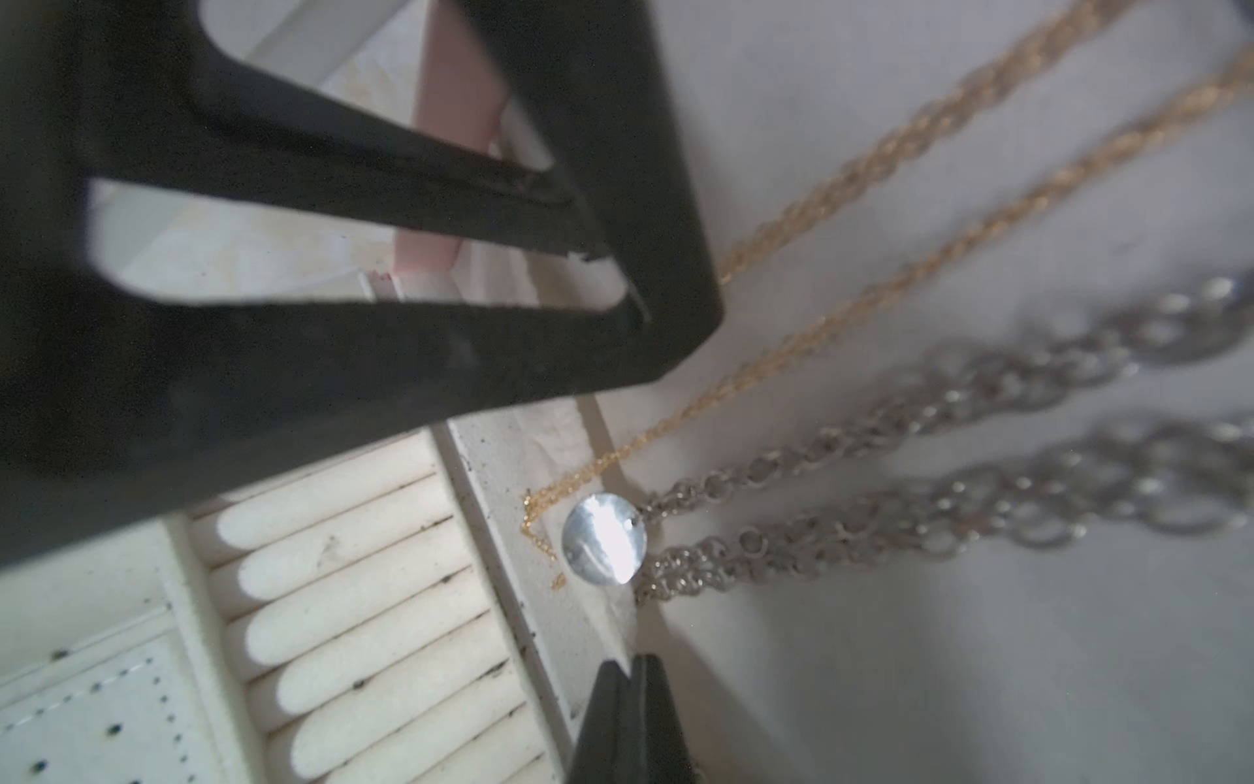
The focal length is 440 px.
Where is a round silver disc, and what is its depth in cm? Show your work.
Pixel: (603, 532)
Opposite edges: (562, 534), (646, 544)
Size in pixels = √((646 - 562)² + (544 - 534)²) = 85 px
Real size ≈ 1.8 cm
Depth = focal length · real size / size in pixels = 440 · 1.8 / 85 = 9.3 cm
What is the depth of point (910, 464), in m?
0.055
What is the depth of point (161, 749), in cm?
10.1
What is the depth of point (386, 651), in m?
0.123
